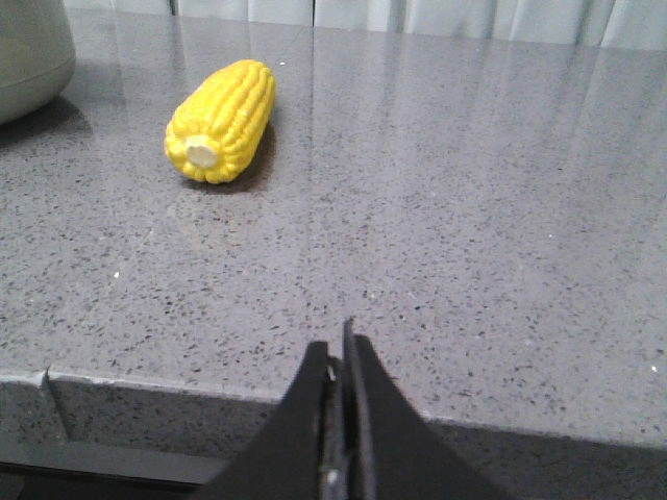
Along the approach direction, how far must the gripper still advance to reach the yellow corn at (216,127)? Answer: 18.5 centimetres
Which horizontal and vertical shift centers the end effector on the yellow corn at (216,127)? Answer: left by 6.7 centimetres, up by 2.9 centimetres
